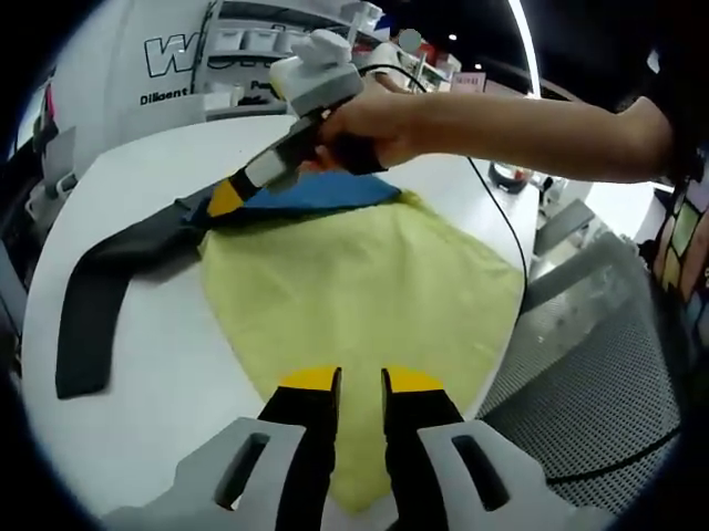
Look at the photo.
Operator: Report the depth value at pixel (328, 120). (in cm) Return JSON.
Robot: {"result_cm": 15}
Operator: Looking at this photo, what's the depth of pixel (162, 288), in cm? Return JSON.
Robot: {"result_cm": 15}
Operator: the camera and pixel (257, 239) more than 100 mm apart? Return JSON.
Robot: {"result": true}
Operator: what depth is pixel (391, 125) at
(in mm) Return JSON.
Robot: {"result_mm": 151}
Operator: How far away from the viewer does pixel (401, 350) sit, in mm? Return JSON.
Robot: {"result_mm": 171}
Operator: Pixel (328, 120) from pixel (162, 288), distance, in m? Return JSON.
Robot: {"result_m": 0.20}
